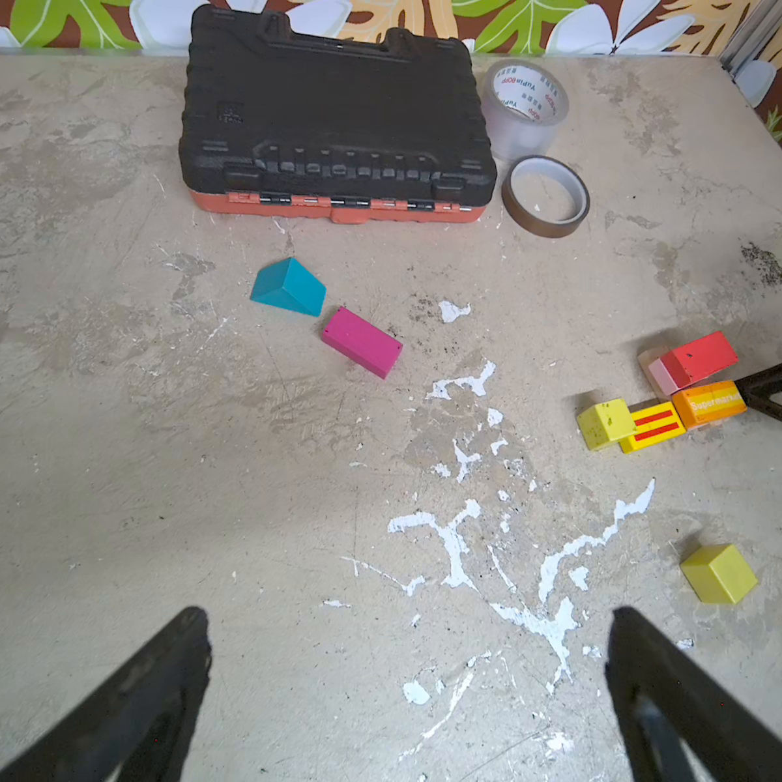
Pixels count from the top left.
Operator: Listing them right to left as the camera sees them, which should I name first, the magenta block at [353, 335] or the red block at [705, 356]?
Robot: the red block
Operator: If the image were flipped vertically, which would be further left, the red block at [705, 356] or the magenta block at [353, 335]?
Robot: the magenta block
